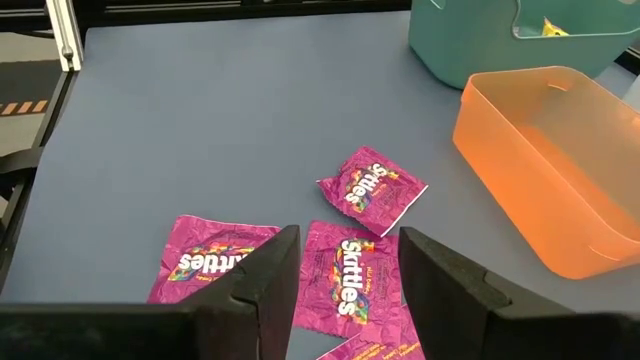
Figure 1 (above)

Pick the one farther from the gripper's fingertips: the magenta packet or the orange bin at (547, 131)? orange bin
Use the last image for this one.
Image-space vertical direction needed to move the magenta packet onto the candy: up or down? down
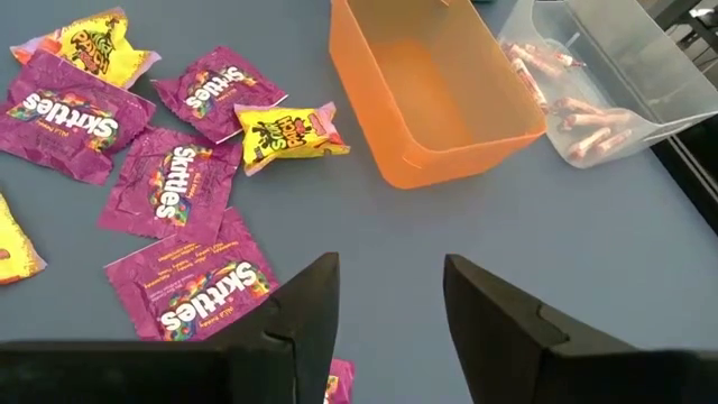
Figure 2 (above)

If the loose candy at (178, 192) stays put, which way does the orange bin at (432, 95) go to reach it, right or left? left
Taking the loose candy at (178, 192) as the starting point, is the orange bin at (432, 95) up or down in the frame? up
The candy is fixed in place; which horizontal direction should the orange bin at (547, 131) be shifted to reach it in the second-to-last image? left
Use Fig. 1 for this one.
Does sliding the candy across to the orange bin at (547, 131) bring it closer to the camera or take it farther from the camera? farther
